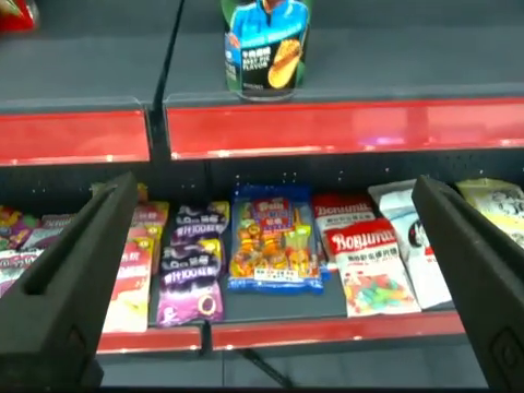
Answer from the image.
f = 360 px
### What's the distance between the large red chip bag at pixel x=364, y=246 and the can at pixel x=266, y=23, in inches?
Close to 18.9 inches.

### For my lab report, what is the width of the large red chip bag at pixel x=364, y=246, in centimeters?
About 10.7 centimeters.

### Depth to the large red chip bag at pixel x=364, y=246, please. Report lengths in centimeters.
Estimated at 63.8 centimeters.

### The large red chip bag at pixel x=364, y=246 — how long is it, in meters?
That's around 0.166 meters.

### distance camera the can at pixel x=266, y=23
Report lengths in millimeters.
Roughly 246 millimeters.

